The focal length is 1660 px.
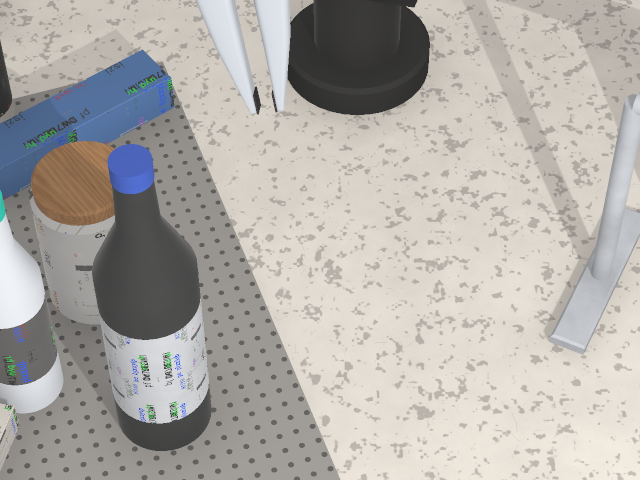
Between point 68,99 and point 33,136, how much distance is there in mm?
53

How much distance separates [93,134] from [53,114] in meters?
0.04

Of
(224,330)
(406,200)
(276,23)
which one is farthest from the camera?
(406,200)

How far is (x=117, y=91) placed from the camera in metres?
1.51

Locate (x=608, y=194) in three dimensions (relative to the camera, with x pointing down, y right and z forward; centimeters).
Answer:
(-3.6, 23.1, 132.9)

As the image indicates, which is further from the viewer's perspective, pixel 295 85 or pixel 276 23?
pixel 295 85

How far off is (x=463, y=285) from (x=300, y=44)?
0.979 ft

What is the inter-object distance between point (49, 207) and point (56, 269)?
0.241 ft

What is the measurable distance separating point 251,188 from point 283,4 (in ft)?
1.41

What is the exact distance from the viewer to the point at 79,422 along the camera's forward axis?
52.42 inches

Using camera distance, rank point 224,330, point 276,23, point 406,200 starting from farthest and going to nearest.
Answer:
point 406,200 > point 224,330 > point 276,23

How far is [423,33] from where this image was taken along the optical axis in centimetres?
156.8

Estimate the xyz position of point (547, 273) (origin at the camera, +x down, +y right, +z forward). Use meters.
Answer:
(0.029, 0.196, 1.429)

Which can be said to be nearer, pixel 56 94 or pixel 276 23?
pixel 276 23

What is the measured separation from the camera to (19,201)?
1.48 metres

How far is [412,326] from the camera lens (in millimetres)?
1394

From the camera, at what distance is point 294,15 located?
1636 mm

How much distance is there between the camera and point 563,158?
1.51 metres

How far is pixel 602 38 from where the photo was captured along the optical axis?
63.52 inches

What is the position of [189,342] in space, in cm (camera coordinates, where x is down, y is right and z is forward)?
(7.6, -9.6, 122.5)

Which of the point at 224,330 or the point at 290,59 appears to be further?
the point at 290,59

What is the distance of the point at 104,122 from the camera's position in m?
1.50

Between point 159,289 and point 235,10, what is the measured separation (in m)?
0.21
